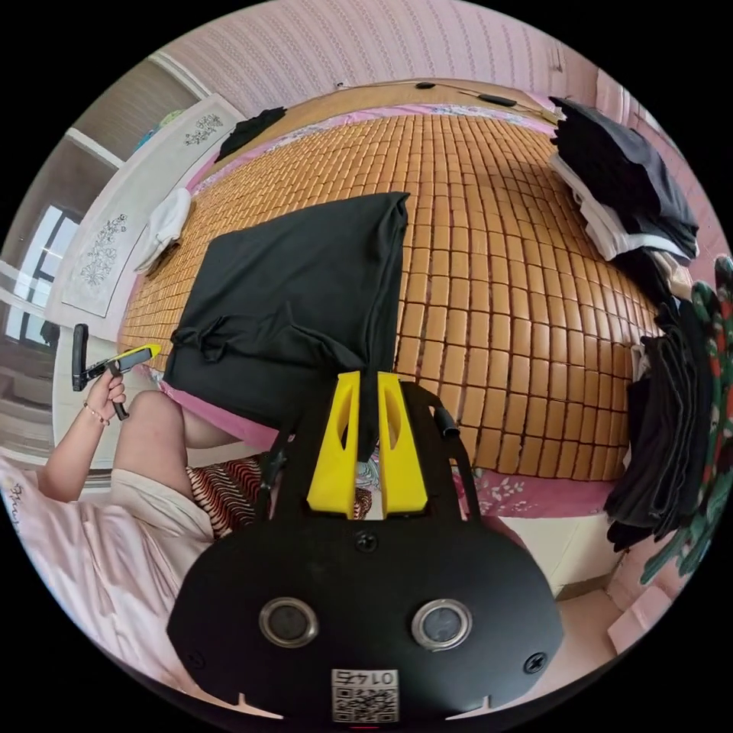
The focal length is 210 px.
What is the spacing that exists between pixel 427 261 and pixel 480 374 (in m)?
0.131

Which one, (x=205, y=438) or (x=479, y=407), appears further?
(x=205, y=438)

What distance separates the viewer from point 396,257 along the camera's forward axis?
0.677 ft

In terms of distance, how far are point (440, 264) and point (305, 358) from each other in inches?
6.84

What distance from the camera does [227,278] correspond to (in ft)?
0.944

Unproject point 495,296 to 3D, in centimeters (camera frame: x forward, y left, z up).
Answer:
(18.3, -12.7, 7.7)

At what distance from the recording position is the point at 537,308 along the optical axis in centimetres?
17.0

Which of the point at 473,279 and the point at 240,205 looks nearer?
the point at 473,279

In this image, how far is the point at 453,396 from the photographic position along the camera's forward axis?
183 mm

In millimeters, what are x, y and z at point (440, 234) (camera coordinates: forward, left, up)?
(208, -84, 160)

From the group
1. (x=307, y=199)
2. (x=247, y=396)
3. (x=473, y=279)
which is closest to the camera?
(x=473, y=279)

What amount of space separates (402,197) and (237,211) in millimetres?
416

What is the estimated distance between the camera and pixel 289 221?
26.4 centimetres

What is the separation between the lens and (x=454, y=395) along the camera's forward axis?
18.3 cm

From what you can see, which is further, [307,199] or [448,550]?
[307,199]

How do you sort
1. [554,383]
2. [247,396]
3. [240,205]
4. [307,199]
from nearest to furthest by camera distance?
[554,383] → [247,396] → [307,199] → [240,205]

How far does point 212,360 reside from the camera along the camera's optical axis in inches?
10.34

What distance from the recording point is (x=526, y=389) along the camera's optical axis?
6.48 inches

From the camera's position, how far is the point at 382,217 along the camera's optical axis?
0.208 m

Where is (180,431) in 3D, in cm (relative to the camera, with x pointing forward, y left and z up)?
(33.7, 39.6, -12.0)

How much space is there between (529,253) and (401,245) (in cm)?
15.0

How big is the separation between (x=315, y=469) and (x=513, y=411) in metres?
0.179

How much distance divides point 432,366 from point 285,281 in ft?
0.671
